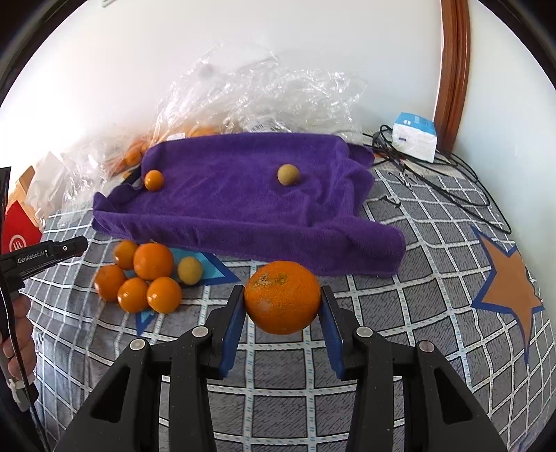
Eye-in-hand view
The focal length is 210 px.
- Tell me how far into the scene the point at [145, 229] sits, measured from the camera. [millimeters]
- 204 mm.
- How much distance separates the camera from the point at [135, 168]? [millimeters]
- 370 mm.
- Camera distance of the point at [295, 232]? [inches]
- 6.7 in.
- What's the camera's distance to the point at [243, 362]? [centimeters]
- 13.6 cm.
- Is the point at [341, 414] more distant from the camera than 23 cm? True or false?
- False.
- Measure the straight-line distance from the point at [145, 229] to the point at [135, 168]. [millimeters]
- 276 mm.
